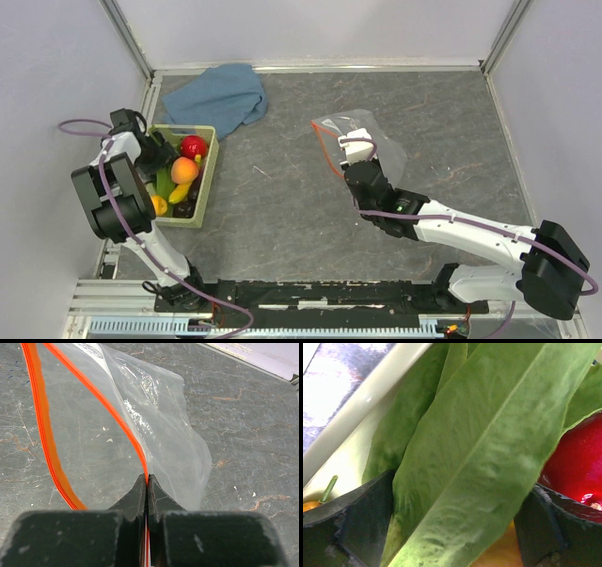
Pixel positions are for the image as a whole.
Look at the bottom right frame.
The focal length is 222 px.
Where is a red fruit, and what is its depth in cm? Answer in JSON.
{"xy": [598, 466], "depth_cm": 11.6}
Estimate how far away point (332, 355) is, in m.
0.120
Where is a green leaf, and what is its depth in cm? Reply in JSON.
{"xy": [496, 437], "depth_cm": 8.5}
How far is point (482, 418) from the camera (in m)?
0.085
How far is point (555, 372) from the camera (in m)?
0.078
